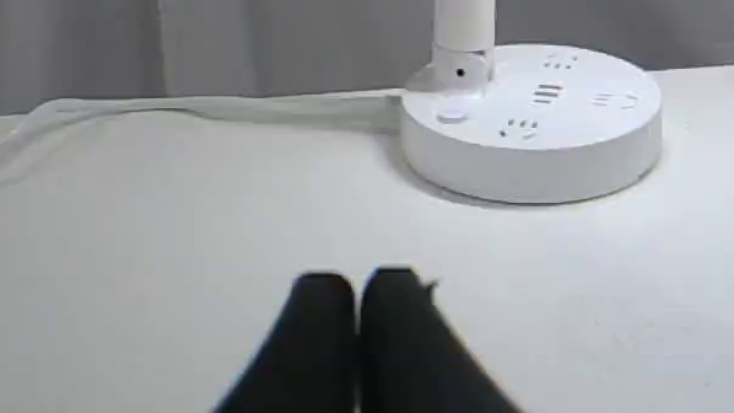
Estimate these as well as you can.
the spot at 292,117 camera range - 67.7 centimetres
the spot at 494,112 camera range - 59.4 centimetres
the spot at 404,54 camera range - 142.5 centimetres
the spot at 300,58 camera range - 143.9 centimetres
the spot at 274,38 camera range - 142.9 centimetres
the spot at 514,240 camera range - 54.1 centimetres
